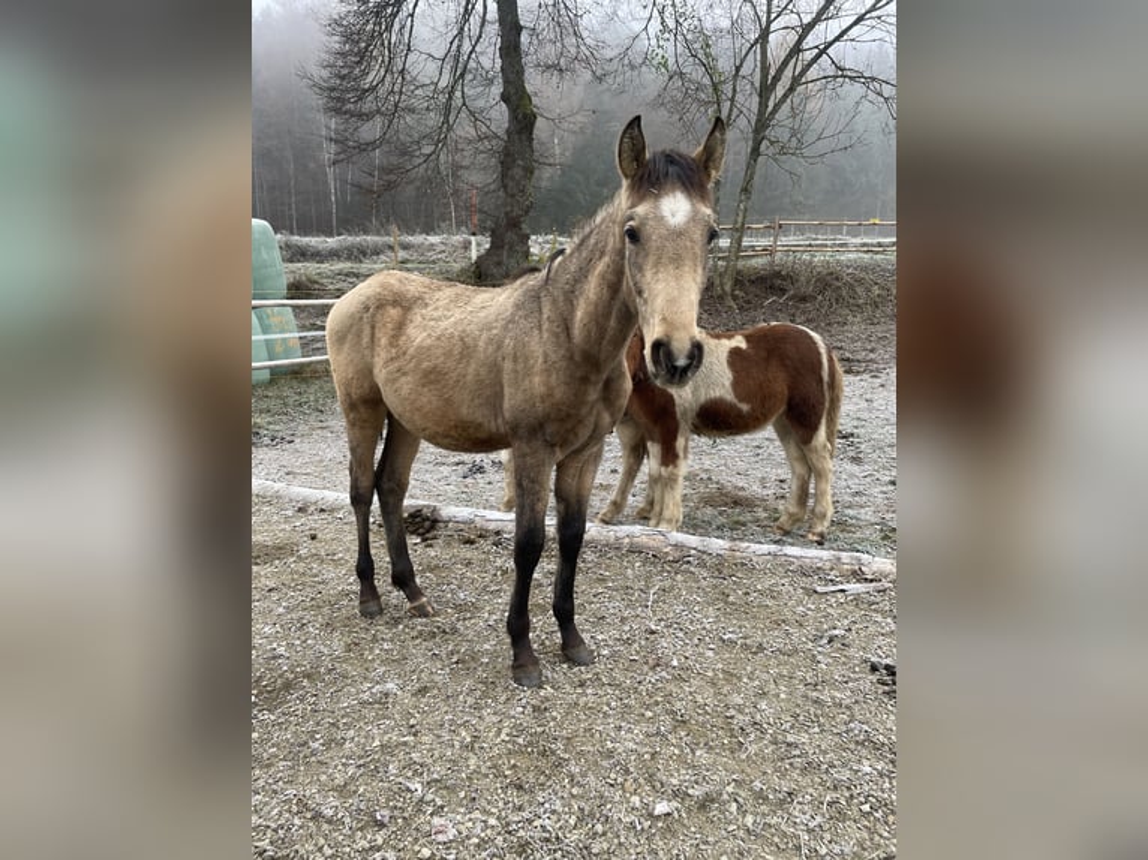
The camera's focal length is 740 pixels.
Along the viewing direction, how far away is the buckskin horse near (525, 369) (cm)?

218.0 centimeters

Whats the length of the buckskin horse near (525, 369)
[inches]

71.7 inches

